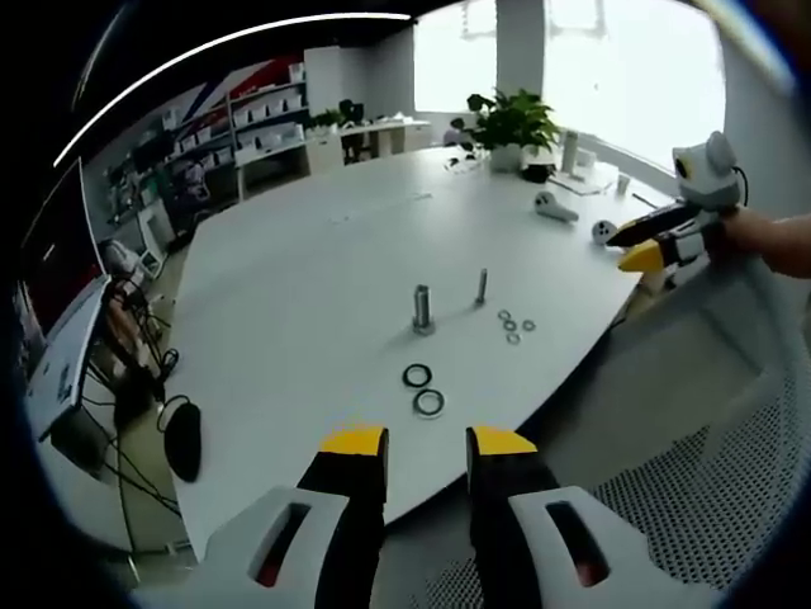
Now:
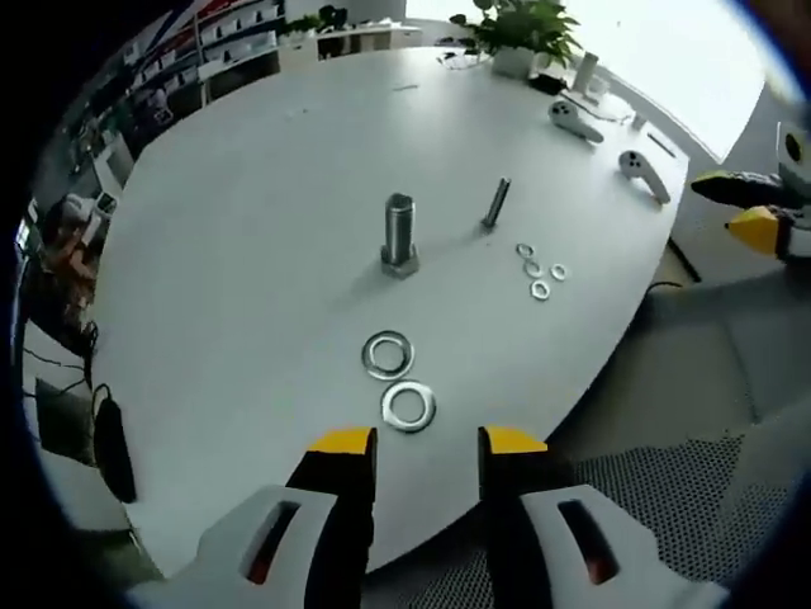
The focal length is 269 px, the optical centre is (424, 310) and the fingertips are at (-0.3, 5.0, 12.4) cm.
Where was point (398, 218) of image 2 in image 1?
[422, 299]
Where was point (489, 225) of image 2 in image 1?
[480, 301]
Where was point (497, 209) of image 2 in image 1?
[482, 291]
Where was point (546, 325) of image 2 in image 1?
[518, 360]
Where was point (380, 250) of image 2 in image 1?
[412, 319]
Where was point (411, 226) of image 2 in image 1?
[428, 304]
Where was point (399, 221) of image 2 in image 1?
[423, 300]
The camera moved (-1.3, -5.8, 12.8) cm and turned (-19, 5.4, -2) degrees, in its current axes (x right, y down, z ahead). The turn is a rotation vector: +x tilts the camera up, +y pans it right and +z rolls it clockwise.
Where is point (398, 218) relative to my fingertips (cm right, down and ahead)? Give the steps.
Match in image 1: (422, 299)
Lens distortion: too large to triangulate
Depth by eye ≈ 16.4 cm
Right of the camera ≈ -1.6 cm
Down from the camera ≈ -5.8 cm
Offset = (right, down, depth) - fingertips = (-1.6, -5.8, 16.4) - (-0.3, 5.0, 12.4) = (-1.3, -10.8, 4.0) cm
If I closed now, would that point be between the fingertips? no
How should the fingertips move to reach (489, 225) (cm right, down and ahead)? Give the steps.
Match in image 1: (480, 301)
Lens distortion: too large to triangulate
Depth by eye ≈ 24.2 cm
Right of the camera ≈ 6.2 cm
Down from the camera ≈ -8.1 cm
Offset = (right, down, depth) - fingertips = (6.2, -8.1, 24.2) - (-0.3, 5.0, 12.4) = (6.5, -13.1, 11.8) cm
If I closed now, would that point be between the fingertips? no
